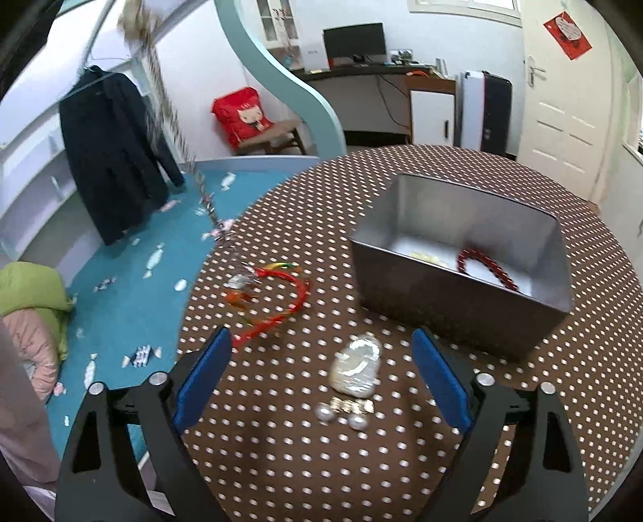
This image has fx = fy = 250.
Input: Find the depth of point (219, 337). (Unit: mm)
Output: 96 mm
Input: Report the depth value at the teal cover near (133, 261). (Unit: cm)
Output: 81.6 cm
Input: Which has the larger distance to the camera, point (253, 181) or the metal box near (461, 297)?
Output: point (253, 181)
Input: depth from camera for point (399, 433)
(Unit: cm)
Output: 12.1 cm
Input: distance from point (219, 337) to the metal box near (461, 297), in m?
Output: 0.124 m
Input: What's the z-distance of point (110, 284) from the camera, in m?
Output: 0.753 m
